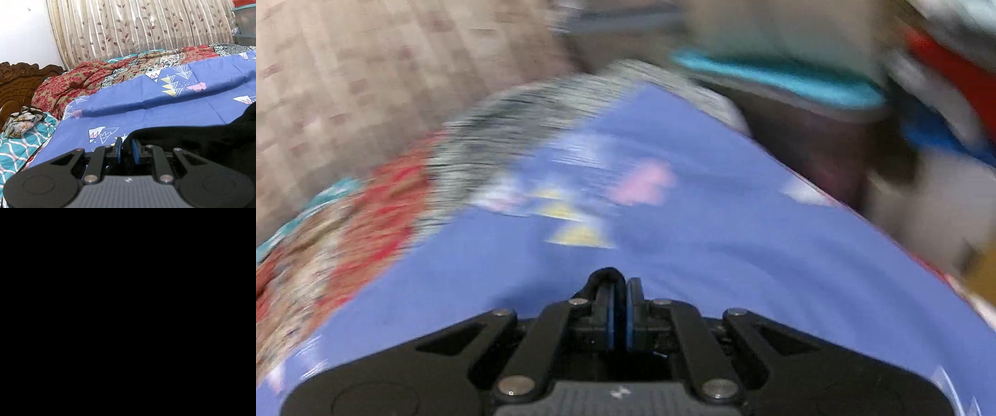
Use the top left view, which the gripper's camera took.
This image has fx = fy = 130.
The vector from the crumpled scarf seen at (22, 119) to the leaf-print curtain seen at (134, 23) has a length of 120.1 cm.
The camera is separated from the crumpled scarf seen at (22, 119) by 46.1 cm.
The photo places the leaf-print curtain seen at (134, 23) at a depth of 107.5 cm.
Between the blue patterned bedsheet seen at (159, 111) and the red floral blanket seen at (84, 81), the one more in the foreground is the blue patterned bedsheet.
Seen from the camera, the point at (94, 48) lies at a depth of 126.4 cm.
